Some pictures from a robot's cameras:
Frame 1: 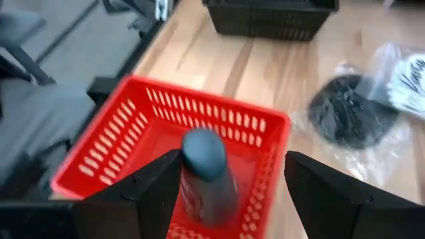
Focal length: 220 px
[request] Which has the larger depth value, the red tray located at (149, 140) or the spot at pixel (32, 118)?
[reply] That would be the spot at pixel (32, 118).
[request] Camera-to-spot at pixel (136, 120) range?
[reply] Roughly 216mm from the viewpoint.
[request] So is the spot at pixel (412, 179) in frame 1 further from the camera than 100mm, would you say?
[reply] yes
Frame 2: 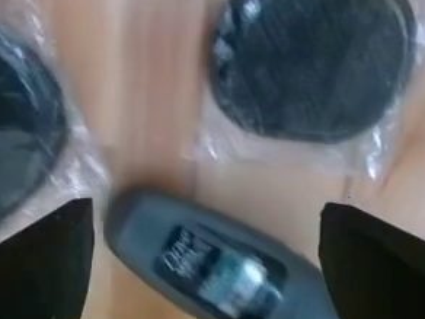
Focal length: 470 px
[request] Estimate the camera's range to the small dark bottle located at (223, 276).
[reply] That's 191mm.
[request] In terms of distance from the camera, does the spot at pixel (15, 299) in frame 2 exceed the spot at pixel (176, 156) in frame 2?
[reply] no
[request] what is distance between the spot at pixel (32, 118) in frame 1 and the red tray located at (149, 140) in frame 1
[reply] Approximately 384mm.
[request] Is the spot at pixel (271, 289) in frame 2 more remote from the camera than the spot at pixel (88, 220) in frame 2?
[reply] yes
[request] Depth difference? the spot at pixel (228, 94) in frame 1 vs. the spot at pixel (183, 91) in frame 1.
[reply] That's about 71mm.
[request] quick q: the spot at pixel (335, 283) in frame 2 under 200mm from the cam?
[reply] yes
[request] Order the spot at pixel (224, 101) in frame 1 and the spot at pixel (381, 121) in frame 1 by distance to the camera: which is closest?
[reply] Should be the spot at pixel (224, 101) in frame 1.
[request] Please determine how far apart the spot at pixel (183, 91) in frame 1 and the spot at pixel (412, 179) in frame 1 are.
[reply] Roughly 214mm.
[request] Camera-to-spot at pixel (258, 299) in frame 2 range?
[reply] Roughly 194mm.
